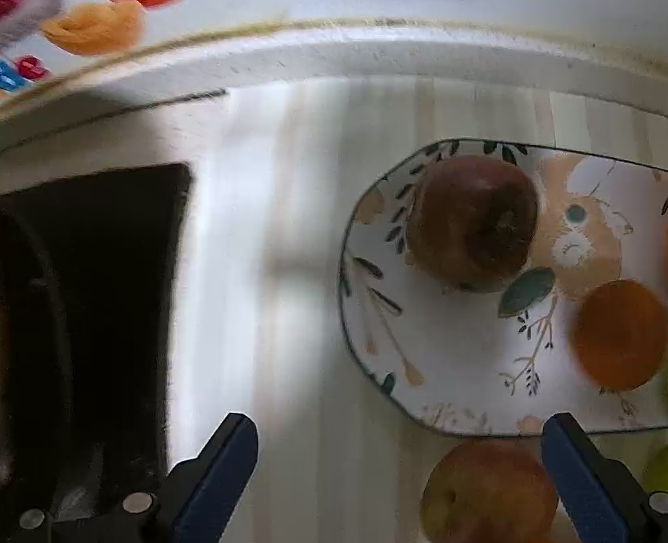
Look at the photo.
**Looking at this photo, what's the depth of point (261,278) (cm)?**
24.0 cm

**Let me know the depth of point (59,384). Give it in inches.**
7.3 in

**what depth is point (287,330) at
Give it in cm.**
23.1 cm

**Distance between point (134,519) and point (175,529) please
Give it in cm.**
0.9 cm

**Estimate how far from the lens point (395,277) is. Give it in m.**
0.216 m

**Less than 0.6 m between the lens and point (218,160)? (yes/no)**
Yes

